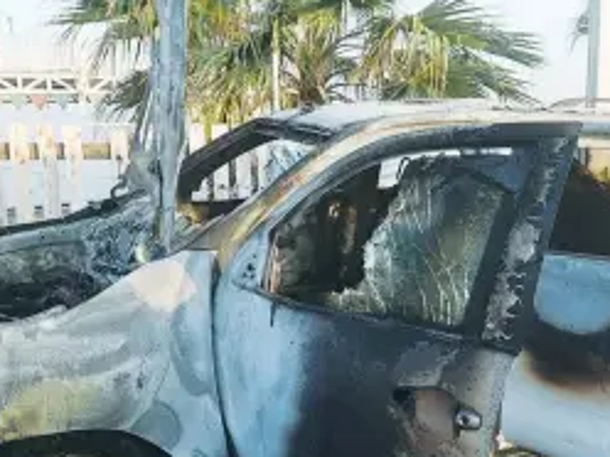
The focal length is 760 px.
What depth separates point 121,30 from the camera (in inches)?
276

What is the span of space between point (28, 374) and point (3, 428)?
0.58 ft

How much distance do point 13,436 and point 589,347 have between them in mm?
1908

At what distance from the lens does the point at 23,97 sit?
1027cm

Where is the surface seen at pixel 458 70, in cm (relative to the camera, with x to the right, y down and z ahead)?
(142, -144, 697)

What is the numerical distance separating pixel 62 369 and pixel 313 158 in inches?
42.2

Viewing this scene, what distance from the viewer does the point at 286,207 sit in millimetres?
2630

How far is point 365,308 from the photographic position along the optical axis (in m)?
2.50

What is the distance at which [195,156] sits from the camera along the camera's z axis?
170 inches

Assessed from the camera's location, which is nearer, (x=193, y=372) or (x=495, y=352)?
(x=495, y=352)

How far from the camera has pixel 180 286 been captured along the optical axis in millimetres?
2610

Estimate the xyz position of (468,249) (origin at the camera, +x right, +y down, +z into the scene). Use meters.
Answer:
(0.52, 0.07, 2.36)

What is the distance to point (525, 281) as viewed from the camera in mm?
2085

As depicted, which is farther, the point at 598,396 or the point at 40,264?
the point at 40,264

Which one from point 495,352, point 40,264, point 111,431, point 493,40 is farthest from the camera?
point 493,40

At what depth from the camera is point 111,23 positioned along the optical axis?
699 centimetres

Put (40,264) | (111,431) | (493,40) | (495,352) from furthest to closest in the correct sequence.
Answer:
(493,40), (40,264), (111,431), (495,352)

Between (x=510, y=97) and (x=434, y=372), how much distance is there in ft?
17.7

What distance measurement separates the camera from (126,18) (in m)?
6.85

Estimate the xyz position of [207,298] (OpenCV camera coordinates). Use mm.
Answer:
(-313, 240, 2624)

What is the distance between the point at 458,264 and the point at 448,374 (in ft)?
1.36

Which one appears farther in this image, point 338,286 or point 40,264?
point 40,264

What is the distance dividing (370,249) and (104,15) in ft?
16.7
